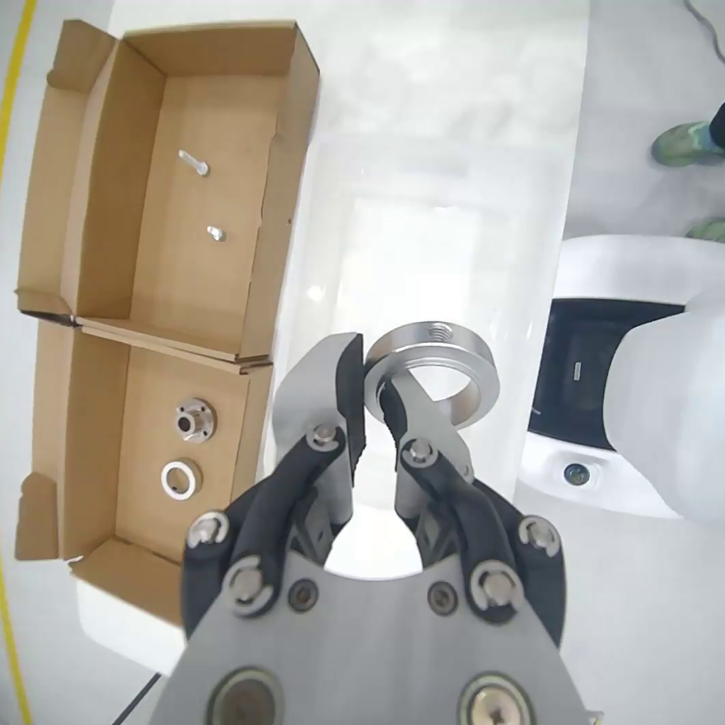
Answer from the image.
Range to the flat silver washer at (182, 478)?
It's roughly 41.6 cm from the lens.
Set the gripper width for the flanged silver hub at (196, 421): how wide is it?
Looks like 4.8 cm.
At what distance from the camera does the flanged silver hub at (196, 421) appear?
38.5 cm from the camera.
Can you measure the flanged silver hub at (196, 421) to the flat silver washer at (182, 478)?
Around 9.2 cm, point to point.
